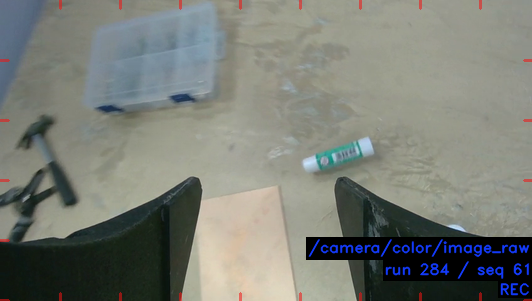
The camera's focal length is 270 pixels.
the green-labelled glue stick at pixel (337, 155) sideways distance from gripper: right by 7.6 cm
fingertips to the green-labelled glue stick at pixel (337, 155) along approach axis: 12.3 cm
